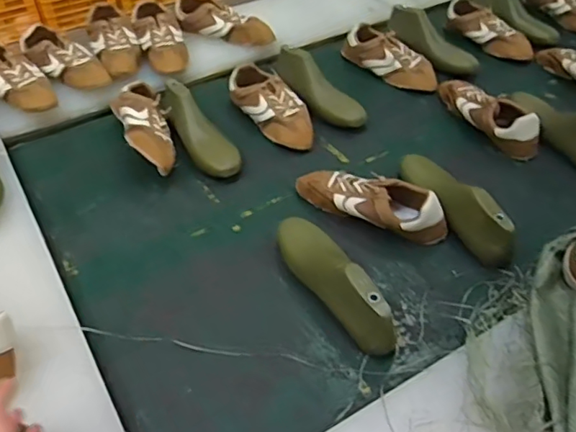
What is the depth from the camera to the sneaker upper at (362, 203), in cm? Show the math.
Opposite edges: (296, 180), (448, 232)
Physical size parallel to the image plane ~ 27.5 cm
Size in pixels = sqrt((448 - 296)**2 + (232 - 180)**2) = 161 px
Focal length ~ 550 px
Distance = focal length * physical size / size in pixels = 550 * 27.5 / 161 = 93.9 cm
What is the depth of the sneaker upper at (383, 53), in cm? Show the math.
Opposite edges: (348, 33), (437, 85)
Physical size parallel to the image plane ~ 24.6 cm
Size in pixels = sqrt((437 - 348)**2 + (85 - 33)**2) = 103 px
Distance = focal length * physical size / size in pixels = 550 * 24.6 / 103 = 131.4 cm
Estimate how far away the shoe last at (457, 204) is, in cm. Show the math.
Opposite edges: (407, 154), (508, 264)
Physical size parallel to the image plane ~ 25.7 cm
Size in pixels = sqrt((508 - 407)**2 + (264 - 154)**2) = 149 px
Distance = focal length * physical size / size in pixels = 550 * 25.7 / 149 = 94.9 cm
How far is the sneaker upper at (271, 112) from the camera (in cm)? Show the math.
Opposite edges: (236, 67), (311, 148)
Physical size parallel to the image plane ~ 23.1 cm
Size in pixels = sqrt((311 - 236)**2 + (148 - 67)**2) = 110 px
Distance = focal length * physical size / size in pixels = 550 * 23.1 / 110 = 115.5 cm
